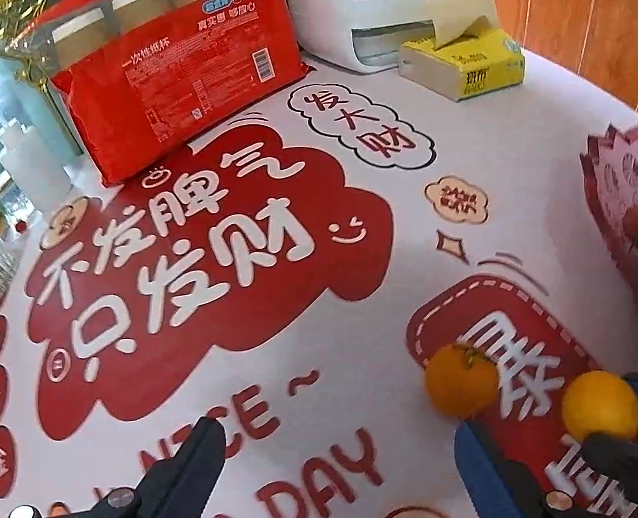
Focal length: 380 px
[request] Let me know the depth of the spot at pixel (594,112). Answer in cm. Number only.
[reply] 37.1
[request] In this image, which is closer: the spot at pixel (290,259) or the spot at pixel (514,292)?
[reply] spot at pixel (514,292)
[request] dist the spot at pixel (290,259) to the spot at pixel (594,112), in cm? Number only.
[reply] 44.5
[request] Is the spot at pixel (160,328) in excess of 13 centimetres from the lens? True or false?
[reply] true
